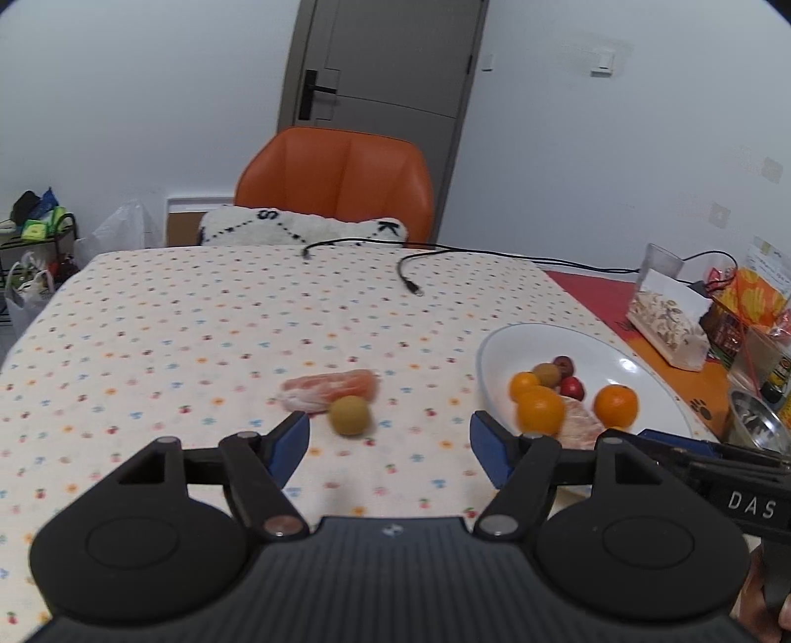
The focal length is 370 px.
Question: Sweeping across the image from its right edge, which of the tissue pack or the small green-brown fruit at (350, 414) would the gripper draw level with first?
Answer: the tissue pack

Question: Reading this image like a line of English text, which would you reach first, the tissue pack or the small green-brown fruit at (350, 414)?
Answer: the small green-brown fruit

Question: With view-space z negative in front of the camera, would the tissue pack or the small green-brown fruit at (350, 414) have a z of greater magnitude? Answer the tissue pack or the small green-brown fruit at (350, 414).
Answer: the tissue pack

Question: Would a camera move just long enough to touch the small green-brown fruit at (350, 414) be too short to touch the tissue pack?
Answer: yes

